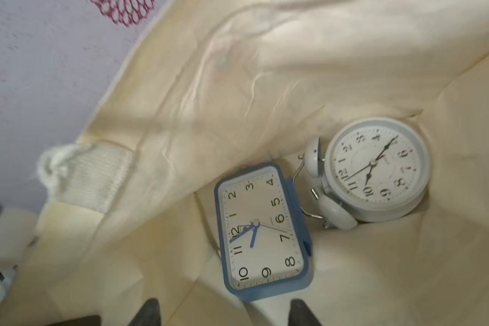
the light blue square clock located at <262, 226> broader than 4 centimetres
A. No
B. Yes
B. Yes

What's the depth of the white round alarm clock located at <373, 173> in this frame?
A. 41.3 centimetres
B. 14.6 centimetres
C. 29.2 centimetres
D. 20.7 centimetres
C. 29.2 centimetres

